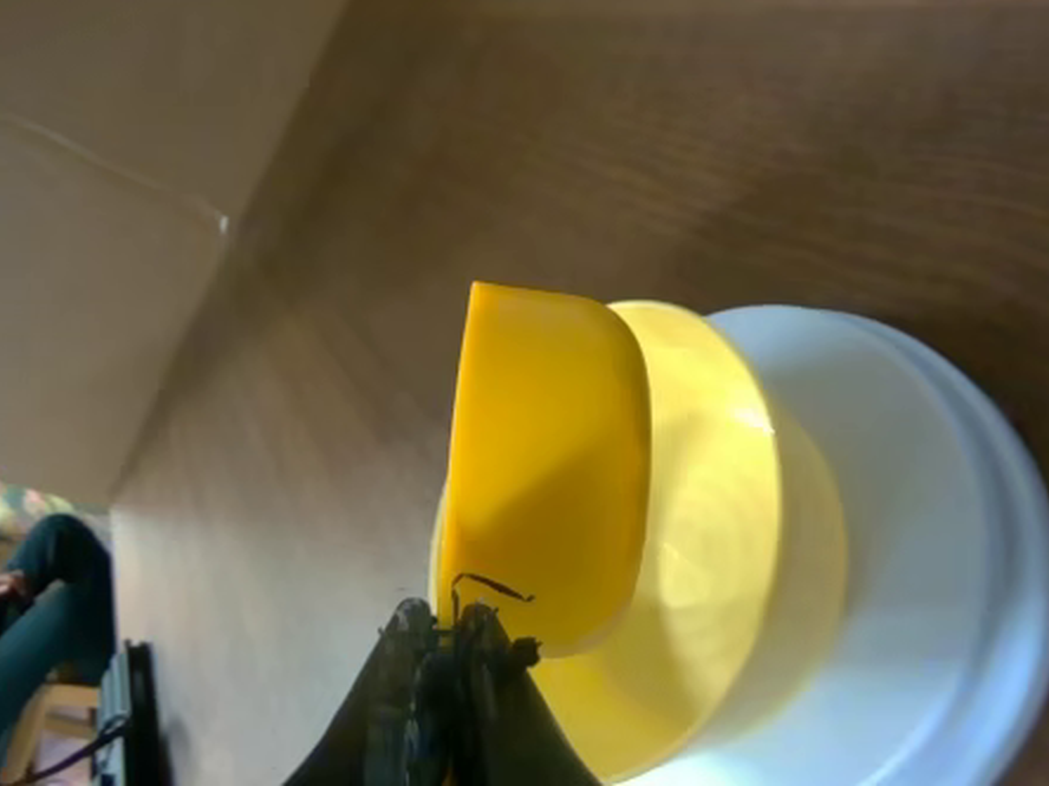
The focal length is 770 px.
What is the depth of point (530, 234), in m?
0.41
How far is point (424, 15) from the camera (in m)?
0.66
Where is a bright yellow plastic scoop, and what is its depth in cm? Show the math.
Position in the image: (546, 487)
Edge pixels: (449, 459), (648, 486)
Apparent size = sqrt((648 - 449)^2 + (486 - 459)^2) = 201 px
Physical size: about 2.9 cm
Depth = focal length * physical size / apparent size = 770 * 2.9 / 201 = 11.1 cm
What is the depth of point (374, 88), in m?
0.70
